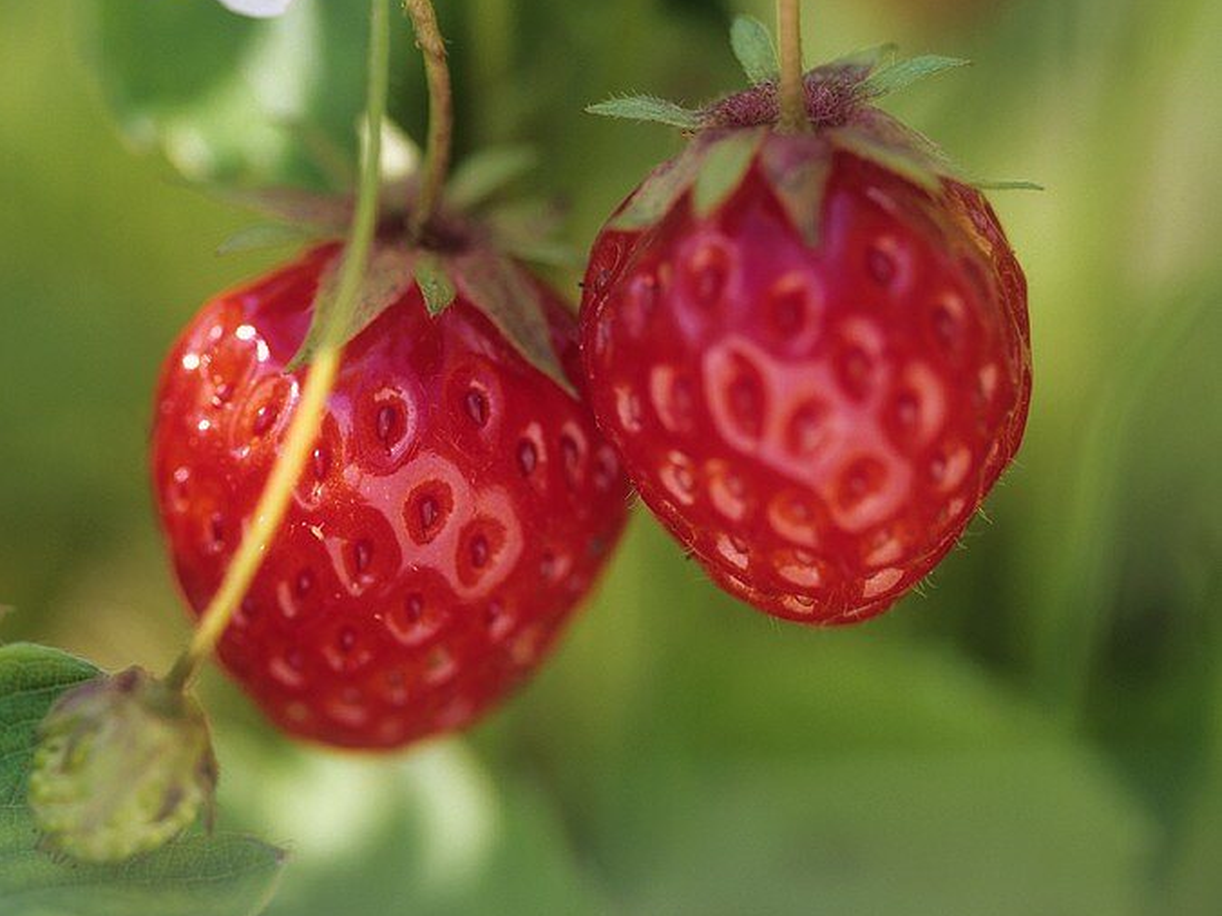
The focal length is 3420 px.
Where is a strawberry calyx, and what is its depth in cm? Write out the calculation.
Pixel: (781, 145)
Opposite edges: (592, 113), (960, 66)
Size in pixels = sqrt((960 - 592)^2 + (113 - 66)^2) = 371 px
True size ≈ 1.8 cm
Distance = focal length * true size / size in pixels = 3420 * 1.8 / 371 = 16.6 cm
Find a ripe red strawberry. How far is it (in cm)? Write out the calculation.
Pixel: (810, 350)
Opposite edges: (770, 84), (839, 621)
Size in pixels = sqrt((839 - 770)^2 + (621 - 84)^2) = 541 px
True size ≈ 2.6 cm
Distance = focal length * true size / size in pixels = 3420 * 2.6 / 541 = 16.4 cm
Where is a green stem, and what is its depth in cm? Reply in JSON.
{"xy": [373, 104], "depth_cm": 16.6}
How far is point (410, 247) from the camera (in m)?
0.179
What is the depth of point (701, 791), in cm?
23.8
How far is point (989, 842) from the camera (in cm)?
22.8
